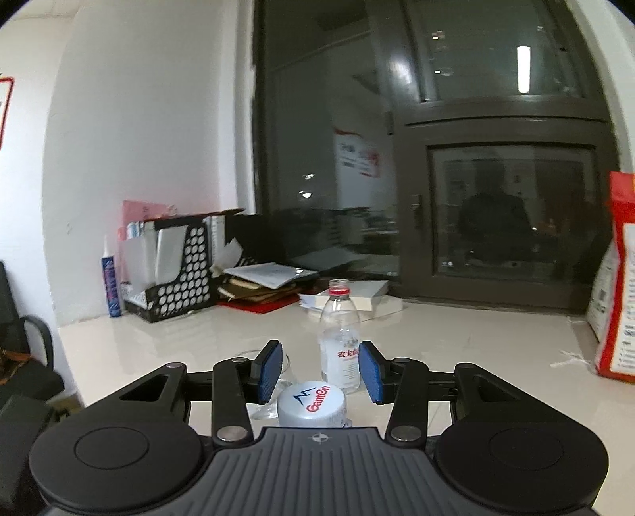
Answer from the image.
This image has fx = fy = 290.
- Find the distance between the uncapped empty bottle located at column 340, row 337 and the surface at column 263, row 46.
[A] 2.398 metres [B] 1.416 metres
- B
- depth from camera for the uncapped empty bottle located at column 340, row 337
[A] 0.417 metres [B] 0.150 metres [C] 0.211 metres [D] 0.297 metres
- A
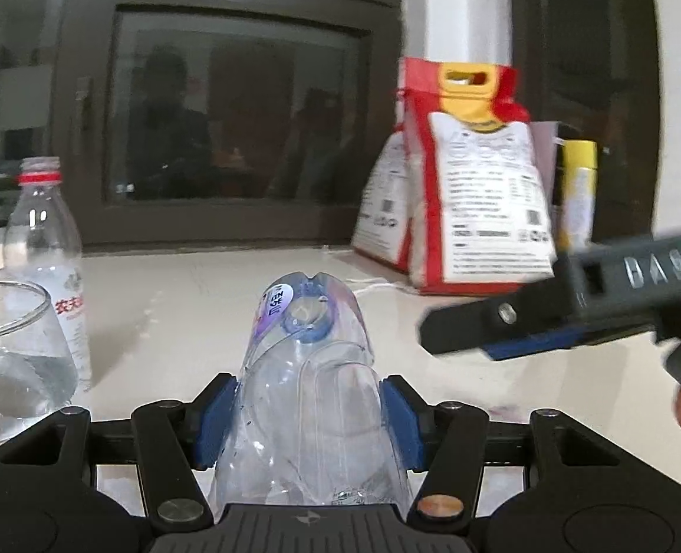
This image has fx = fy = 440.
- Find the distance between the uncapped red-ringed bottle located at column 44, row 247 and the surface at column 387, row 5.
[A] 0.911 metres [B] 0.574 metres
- A
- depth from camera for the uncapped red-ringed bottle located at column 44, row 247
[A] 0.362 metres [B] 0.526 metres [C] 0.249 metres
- C
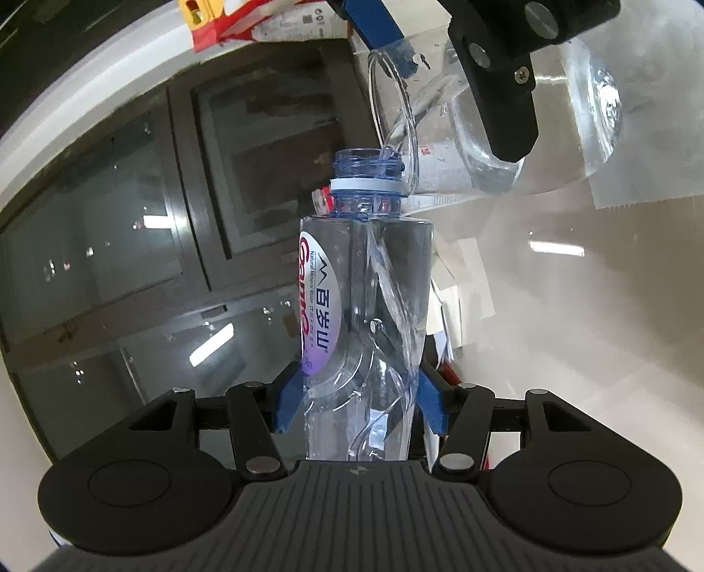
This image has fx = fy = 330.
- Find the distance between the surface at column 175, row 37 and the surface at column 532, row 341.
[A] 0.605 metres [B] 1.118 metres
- B
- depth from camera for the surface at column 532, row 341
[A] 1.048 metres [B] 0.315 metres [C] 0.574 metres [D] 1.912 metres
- B
